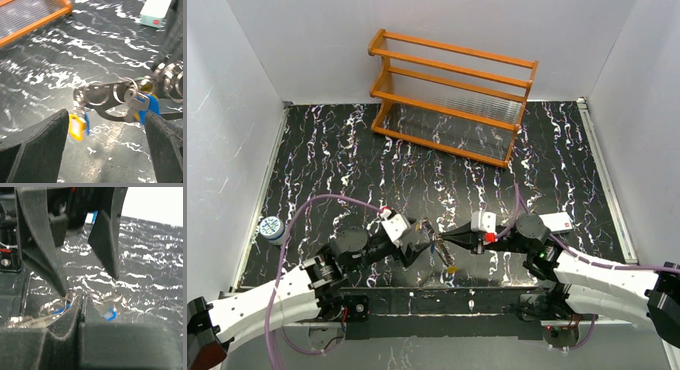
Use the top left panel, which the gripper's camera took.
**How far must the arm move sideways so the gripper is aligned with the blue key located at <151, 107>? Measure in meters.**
0.038 m to the right

